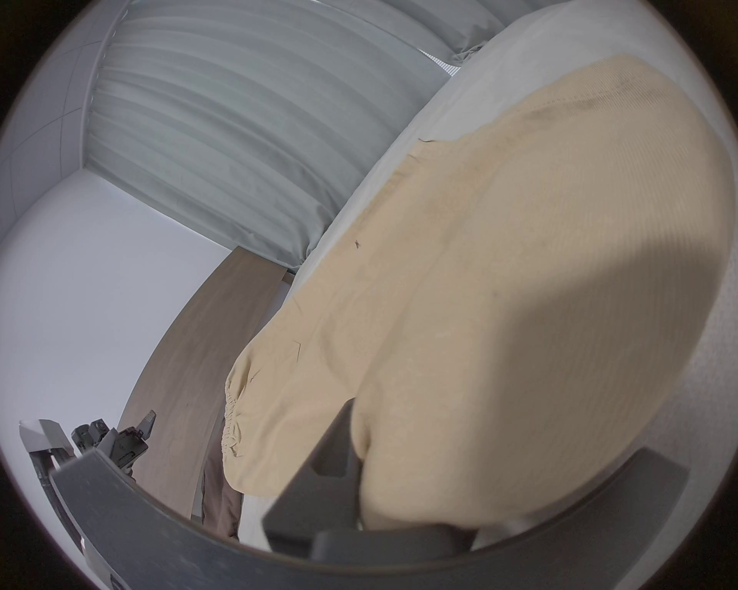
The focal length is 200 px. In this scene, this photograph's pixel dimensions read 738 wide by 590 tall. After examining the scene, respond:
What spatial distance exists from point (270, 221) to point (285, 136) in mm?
501

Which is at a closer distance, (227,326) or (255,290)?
(227,326)

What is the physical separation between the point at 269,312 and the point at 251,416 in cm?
90.4

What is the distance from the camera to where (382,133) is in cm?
78.2

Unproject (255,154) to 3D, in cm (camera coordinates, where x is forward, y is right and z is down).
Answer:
(82.4, -59.2, -74.4)

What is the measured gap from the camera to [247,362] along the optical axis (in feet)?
1.029

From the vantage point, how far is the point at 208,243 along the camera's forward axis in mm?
1138

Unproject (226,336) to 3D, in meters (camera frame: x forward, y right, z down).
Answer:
(0.849, -0.696, 0.200)

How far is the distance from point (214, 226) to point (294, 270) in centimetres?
63.1

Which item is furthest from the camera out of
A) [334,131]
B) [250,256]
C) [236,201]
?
[250,256]

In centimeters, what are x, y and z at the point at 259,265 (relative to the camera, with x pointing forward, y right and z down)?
(120.1, -71.2, -19.7)

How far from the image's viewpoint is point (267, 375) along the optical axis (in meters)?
0.279

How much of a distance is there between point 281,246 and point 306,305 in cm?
110.8

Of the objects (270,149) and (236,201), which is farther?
(236,201)

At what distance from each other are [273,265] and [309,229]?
0.370 m

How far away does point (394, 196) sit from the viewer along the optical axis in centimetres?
21.9

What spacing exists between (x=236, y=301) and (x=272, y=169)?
74.0 cm

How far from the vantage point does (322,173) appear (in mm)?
925

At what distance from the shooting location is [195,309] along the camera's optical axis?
81.6 centimetres

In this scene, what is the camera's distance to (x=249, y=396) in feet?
0.943

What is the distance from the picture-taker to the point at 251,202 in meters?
1.015

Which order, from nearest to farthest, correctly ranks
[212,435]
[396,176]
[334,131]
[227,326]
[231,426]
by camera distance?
[396,176], [231,426], [212,435], [334,131], [227,326]

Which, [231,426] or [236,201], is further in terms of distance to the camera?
[236,201]
